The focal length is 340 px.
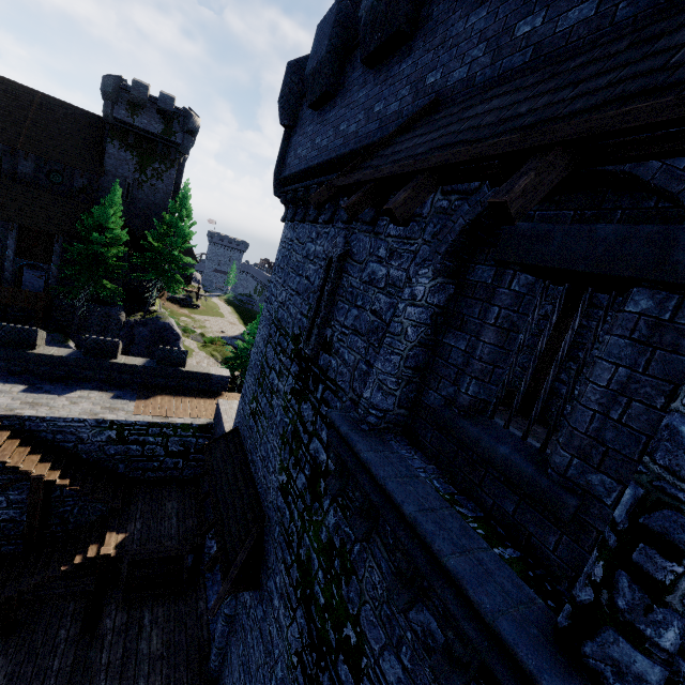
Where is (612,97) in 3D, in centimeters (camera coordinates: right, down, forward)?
(166, -150, 210)

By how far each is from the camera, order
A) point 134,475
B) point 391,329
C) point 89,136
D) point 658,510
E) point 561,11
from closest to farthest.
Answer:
point 658,510
point 561,11
point 391,329
point 134,475
point 89,136

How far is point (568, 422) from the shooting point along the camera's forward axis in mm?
3340

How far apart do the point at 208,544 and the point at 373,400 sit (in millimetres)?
10925

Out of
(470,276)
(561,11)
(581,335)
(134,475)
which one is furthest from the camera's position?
(134,475)

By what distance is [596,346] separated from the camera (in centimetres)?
770

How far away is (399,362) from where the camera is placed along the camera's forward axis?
4.86 metres

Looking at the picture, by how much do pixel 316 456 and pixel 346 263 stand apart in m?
3.91

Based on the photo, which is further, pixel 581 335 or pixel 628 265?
pixel 581 335

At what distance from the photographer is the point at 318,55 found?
26.2 feet

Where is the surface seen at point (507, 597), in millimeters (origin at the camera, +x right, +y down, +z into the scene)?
(1348, 2080, 2791)

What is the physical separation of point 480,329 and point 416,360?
1.00 meters

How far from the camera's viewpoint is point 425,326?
4.84m

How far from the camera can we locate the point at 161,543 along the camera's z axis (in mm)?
12227

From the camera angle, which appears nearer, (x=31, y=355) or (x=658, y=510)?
(x=658, y=510)

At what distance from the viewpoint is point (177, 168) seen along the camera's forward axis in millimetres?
35719

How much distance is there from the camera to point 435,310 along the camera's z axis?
4.82 meters

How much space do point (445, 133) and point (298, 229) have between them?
22.9ft

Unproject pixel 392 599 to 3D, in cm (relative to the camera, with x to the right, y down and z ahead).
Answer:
(58, 300, 399)

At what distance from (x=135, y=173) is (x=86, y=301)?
13.3 m

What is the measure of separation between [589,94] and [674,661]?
12.2 feet

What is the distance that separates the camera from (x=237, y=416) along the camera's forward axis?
495 inches
